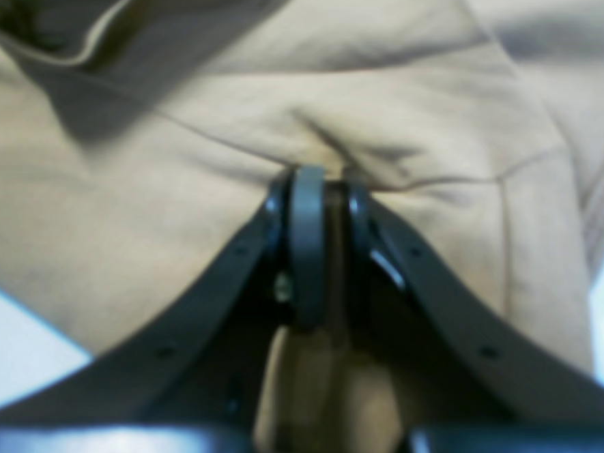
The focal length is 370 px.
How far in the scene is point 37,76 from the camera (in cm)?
14.9

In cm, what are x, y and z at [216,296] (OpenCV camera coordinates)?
(-1.5, 1.2, 6.8)

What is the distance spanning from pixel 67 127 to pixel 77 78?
0.019m

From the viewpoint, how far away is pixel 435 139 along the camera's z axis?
4.30 inches

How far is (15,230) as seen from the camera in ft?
0.459

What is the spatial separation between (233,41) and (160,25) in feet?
0.099

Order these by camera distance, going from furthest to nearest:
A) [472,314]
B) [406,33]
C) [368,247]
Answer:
[406,33]
[368,247]
[472,314]

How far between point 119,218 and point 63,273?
0.085 ft

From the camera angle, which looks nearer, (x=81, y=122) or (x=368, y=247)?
(x=368, y=247)

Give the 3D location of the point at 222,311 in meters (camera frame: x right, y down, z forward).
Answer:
(-0.013, 0.014, 0.064)

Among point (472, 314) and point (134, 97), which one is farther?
point (134, 97)

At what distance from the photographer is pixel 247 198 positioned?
0.124 m

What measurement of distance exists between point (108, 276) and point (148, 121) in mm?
56

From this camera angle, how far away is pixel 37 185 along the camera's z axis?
0.142 meters

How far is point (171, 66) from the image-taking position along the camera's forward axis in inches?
5.50

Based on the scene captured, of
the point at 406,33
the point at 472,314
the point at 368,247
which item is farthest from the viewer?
the point at 406,33

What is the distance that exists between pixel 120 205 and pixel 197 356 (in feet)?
0.317

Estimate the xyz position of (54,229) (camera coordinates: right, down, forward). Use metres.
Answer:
(-0.086, 0.001, 0.137)

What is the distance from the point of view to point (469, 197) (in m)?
0.103

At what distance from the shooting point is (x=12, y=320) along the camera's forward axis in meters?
0.137

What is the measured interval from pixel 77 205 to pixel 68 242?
1.3cm

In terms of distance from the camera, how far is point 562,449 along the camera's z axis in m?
0.034

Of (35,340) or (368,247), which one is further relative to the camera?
(35,340)
